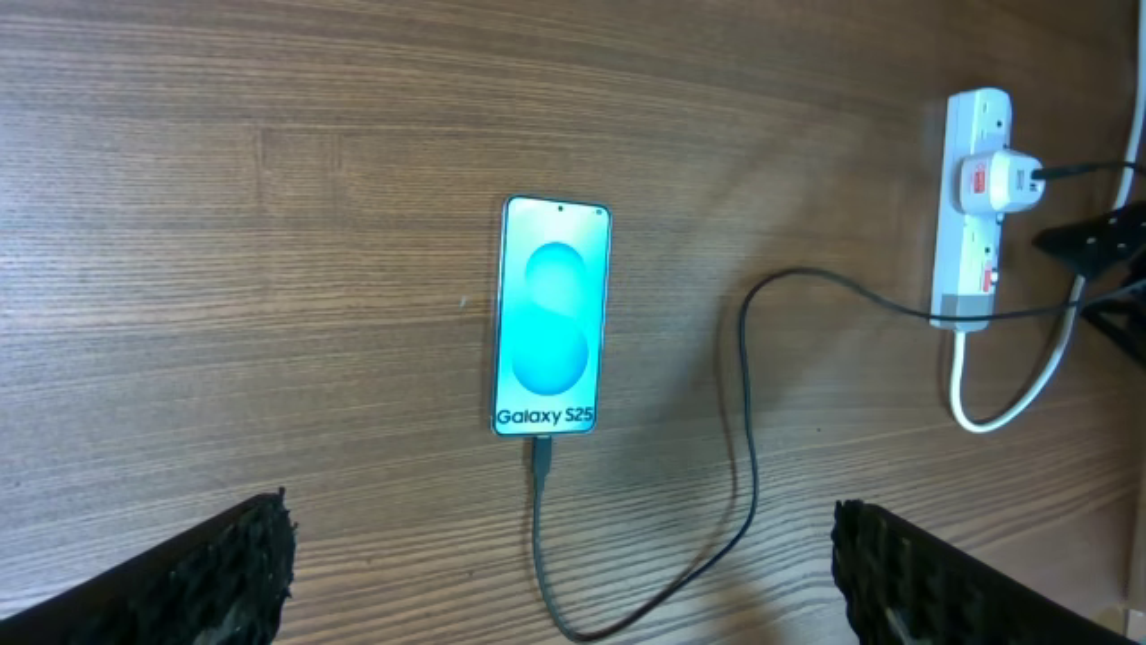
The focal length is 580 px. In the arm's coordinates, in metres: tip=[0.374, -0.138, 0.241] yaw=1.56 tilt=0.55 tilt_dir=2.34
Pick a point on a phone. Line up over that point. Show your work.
Phone: pixel (555, 232)
Spot straight below the gripper: (390, 349)
Gap right in the image: about 0.096 m
Gap up in the image: about 0.070 m
Image right, in the arm's axes = (cos(yaw), sin(yaw)) = (cos(1.56), sin(1.56)) = (0.011, 1.000)
Image up, in the arm's axes = (-sin(yaw), cos(yaw)) = (-1.000, 0.011)
Move = gap right * image right + gap up * image up = 0.096 * (0.011, 1.000) + 0.070 * (-1.000, 0.011) = (-0.069, 0.097) m
Goal = tip + move = (0.374, -0.138) + (-0.069, 0.097) = (0.305, -0.041) m
Length of the move = sqrt((-0.069)^2 + 0.097^2) = 0.119 m
Lined up already (within 0.02 m)? 0.119 >= 0.02, so no
